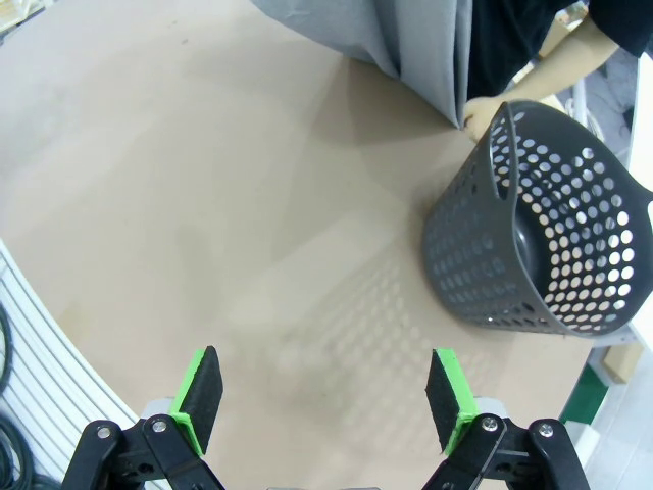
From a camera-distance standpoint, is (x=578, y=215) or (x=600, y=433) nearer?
(x=578, y=215)

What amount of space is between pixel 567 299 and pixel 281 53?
1.792ft

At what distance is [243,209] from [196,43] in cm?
30.3

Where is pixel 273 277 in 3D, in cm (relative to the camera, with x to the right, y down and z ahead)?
(-6.2, 2.5, 42.9)

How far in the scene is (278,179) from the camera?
45.9 cm

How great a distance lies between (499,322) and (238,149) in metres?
0.379

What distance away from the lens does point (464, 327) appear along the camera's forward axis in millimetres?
457

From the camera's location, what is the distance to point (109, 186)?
41.6 centimetres

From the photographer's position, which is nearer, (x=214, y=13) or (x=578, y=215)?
(x=578, y=215)

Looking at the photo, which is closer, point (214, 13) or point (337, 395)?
point (337, 395)

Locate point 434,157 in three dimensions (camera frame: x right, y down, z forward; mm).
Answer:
(156, -143, 511)

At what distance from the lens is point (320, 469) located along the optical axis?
0.383 metres

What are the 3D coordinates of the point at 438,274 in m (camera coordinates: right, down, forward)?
(0.130, 0.021, 0.419)

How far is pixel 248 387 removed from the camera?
0.393 meters

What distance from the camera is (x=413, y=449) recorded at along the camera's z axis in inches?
16.04

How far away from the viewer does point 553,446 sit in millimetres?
73

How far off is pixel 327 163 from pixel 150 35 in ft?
1.243

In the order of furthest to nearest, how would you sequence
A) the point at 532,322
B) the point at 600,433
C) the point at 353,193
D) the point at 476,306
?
the point at 600,433 → the point at 353,193 → the point at 476,306 → the point at 532,322

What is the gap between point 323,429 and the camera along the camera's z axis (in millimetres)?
396

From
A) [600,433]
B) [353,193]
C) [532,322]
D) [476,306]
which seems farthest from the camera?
[600,433]

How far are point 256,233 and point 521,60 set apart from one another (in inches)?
17.50

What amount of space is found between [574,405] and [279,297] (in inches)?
64.04

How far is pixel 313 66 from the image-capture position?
20.28 inches
